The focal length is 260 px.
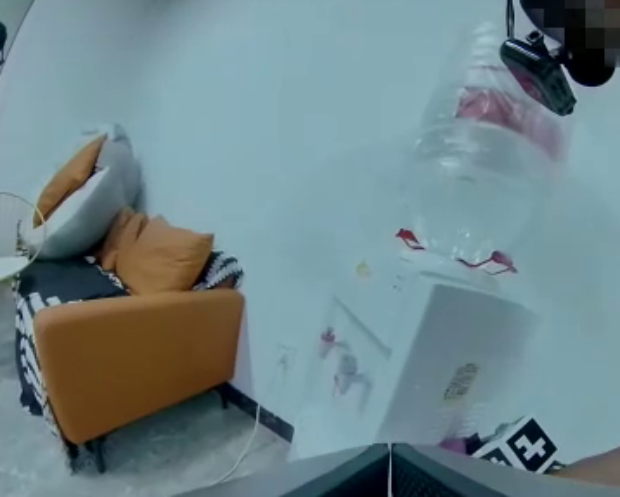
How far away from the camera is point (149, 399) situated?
2.549 feet

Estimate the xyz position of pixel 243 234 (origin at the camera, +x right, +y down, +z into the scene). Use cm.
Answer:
(-26.4, -5.8, 108.3)

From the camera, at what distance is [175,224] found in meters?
1.385

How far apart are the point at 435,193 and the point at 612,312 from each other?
617 millimetres

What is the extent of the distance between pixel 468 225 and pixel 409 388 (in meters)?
0.248

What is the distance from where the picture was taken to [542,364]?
461 millimetres

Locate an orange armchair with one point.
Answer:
[137, 336]

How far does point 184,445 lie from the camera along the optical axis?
2.755 feet

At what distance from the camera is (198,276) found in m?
1.039

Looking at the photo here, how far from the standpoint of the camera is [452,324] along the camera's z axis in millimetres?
257

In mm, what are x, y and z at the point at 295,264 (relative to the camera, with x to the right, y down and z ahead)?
(-52, 53, 929)

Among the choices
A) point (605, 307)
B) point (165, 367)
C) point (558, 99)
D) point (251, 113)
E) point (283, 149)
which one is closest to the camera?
point (558, 99)

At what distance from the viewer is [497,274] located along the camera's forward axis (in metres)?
0.345

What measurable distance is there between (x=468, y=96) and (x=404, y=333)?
357mm

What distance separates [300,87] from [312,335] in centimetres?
92.0

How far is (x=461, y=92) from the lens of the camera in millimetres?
339

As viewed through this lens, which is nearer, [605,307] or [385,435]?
[385,435]

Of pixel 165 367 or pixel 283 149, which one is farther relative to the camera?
pixel 283 149
